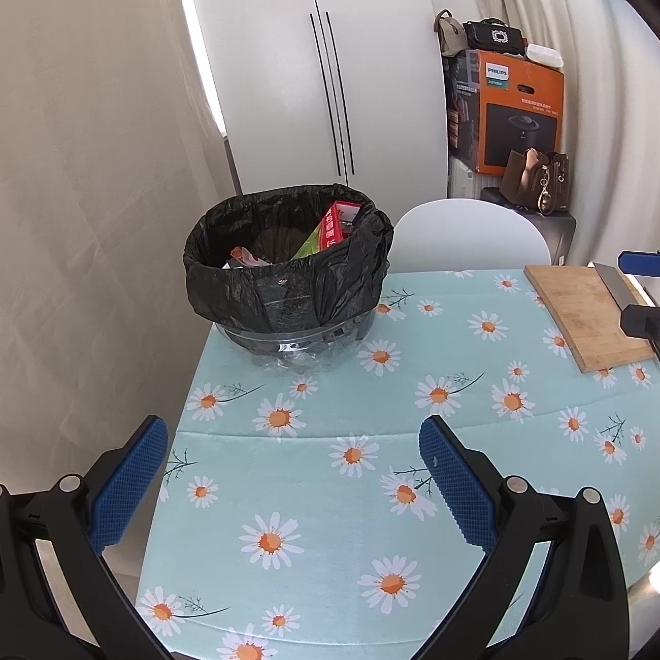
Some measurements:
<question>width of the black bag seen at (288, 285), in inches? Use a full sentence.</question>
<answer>The breadth of the black bag seen at (288, 285) is about 8.7 inches.</answer>
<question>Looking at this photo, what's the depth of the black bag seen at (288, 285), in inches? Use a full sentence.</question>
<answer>Seen from the camera, the black bag seen at (288, 285) lies at a depth of 11.3 inches.</answer>
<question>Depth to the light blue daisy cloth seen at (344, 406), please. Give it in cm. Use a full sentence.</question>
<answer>The range from the camera to the light blue daisy cloth seen at (344, 406) is 37.2 centimeters.</answer>
